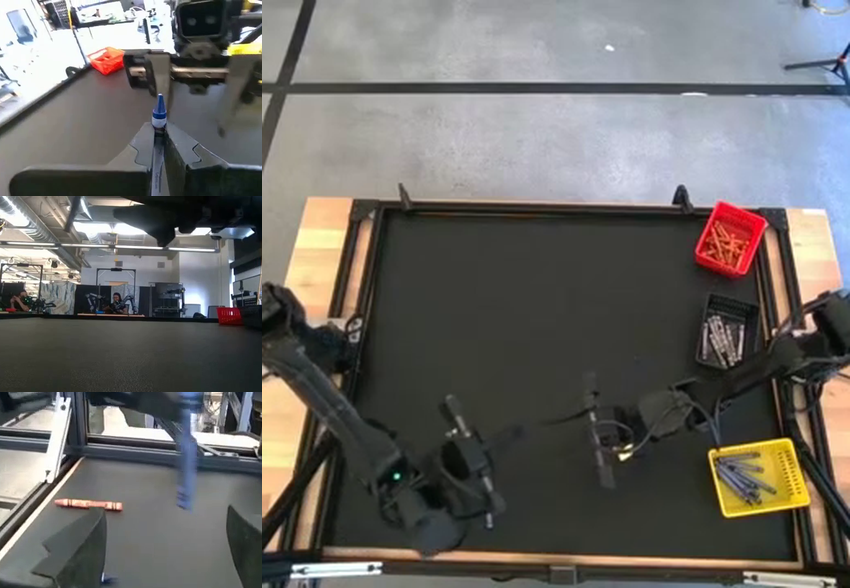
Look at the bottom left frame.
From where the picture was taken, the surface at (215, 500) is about 16.6 in away.
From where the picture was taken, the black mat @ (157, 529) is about 14.4 in away.
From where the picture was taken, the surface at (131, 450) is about 20.9 in away.
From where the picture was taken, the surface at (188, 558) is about 12.6 in away.
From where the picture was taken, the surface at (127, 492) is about 17.4 in away.
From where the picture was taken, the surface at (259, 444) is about 20.0 in away.
